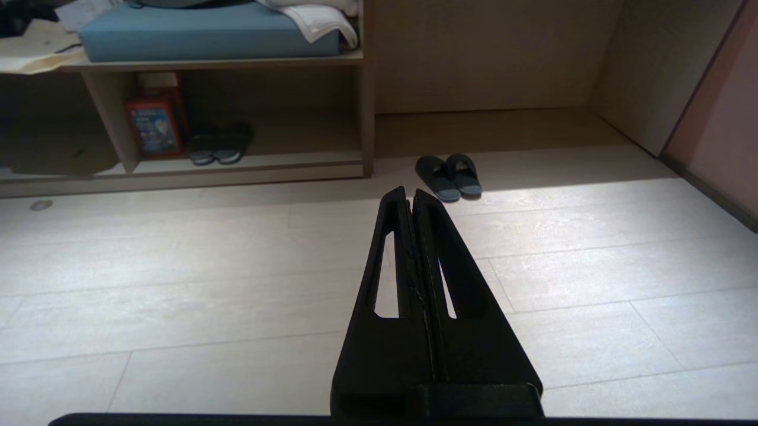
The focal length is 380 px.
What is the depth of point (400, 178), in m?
1.382
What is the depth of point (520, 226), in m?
1.201
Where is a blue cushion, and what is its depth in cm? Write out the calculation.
Pixel: (238, 30)
Endpoints: (79, 33), (298, 29)
Apparent span = √((298 - 79)² + (33 - 29)²) = 219 px
Physical span ≈ 58.6 cm
Depth = focal length · physical span / apparent span = 380 · 58.6 / 219 = 101.7 cm
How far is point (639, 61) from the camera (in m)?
1.568
